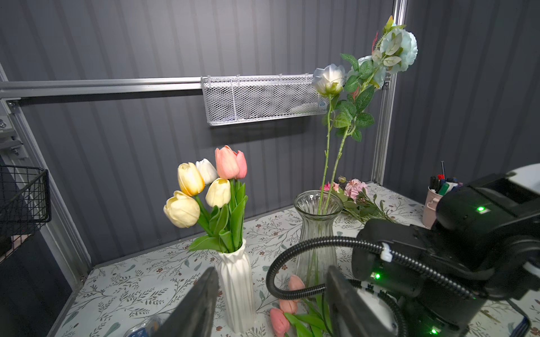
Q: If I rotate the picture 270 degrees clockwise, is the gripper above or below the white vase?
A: above
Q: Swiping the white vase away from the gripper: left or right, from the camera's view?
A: left
